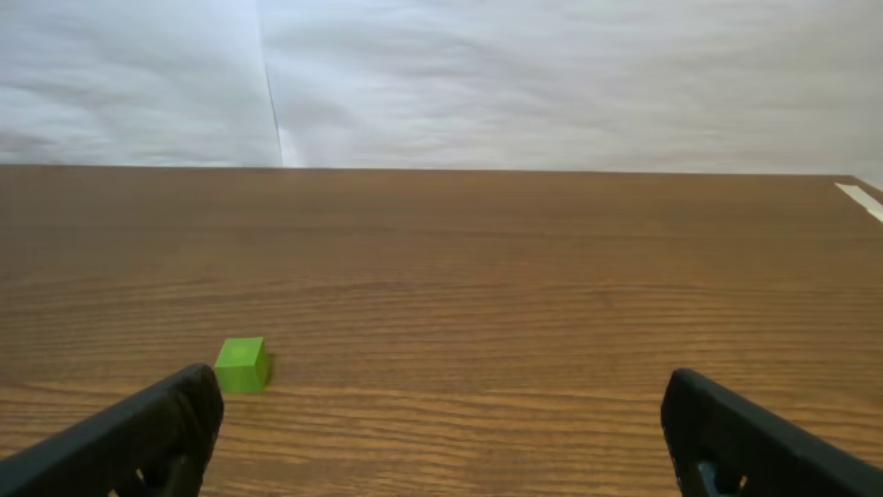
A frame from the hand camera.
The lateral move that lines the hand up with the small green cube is 13.9 centimeters left.
